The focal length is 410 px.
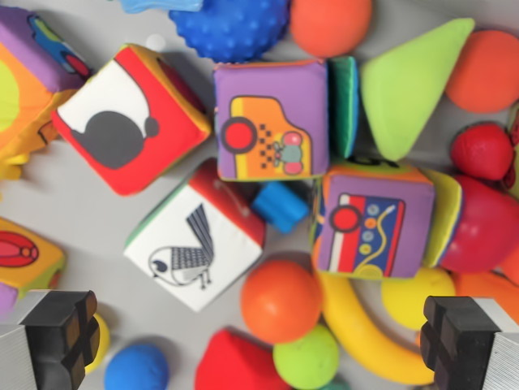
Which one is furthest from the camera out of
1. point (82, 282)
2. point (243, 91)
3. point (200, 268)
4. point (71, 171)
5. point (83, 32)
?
point (82, 282)

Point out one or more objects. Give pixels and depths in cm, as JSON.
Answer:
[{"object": "purple cube", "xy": [372, 226], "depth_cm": 30.0}, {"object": "blue bumpy ball", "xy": [231, 25], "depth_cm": 26.4}, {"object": "orange ball", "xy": [280, 300], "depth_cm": 34.0}, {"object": "green ball", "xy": [307, 358], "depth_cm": 36.7}, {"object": "small blue block", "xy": [279, 206], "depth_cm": 34.7}, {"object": "yellow banana", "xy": [365, 333], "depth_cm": 37.9}]

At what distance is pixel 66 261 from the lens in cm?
40.3

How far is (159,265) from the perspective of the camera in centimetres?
31.5

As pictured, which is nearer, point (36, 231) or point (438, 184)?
point (438, 184)

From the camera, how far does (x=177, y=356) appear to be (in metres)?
0.433

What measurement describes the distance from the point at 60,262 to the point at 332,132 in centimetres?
28.0

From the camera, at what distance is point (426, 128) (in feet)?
1.163

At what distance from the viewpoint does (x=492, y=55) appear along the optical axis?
286mm

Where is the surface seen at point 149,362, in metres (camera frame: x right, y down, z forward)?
(-0.111, 0.158, 0.393)

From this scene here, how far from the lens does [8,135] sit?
0.963 feet

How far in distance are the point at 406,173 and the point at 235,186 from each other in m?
0.143

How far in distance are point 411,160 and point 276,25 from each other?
16.9 centimetres

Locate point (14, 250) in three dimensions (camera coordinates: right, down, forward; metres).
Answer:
(-0.221, 0.048, 0.364)

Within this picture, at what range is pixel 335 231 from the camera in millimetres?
303

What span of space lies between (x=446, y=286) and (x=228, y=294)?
0.655 ft

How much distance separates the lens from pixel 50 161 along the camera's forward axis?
37.4 cm

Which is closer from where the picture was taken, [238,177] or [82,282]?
[238,177]
